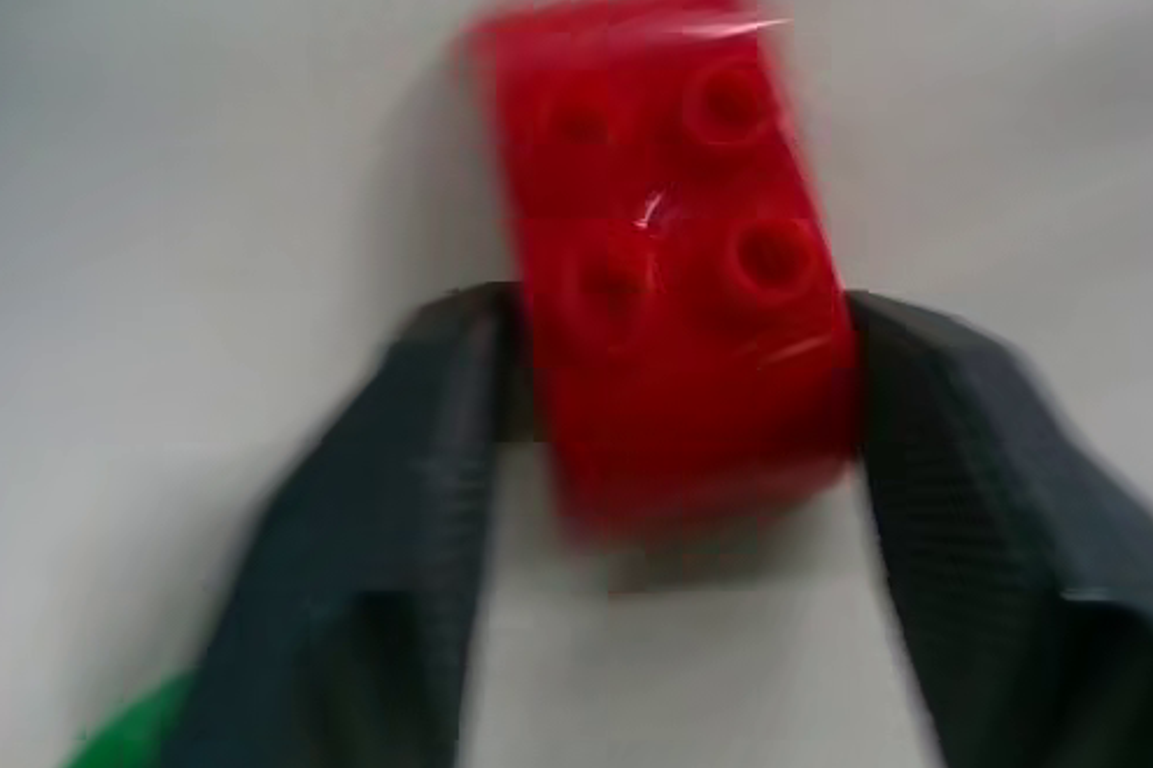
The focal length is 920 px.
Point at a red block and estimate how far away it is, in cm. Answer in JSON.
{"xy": [667, 259], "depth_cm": 8.9}
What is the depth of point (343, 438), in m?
0.071
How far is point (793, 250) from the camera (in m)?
0.090
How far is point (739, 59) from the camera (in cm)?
9.4
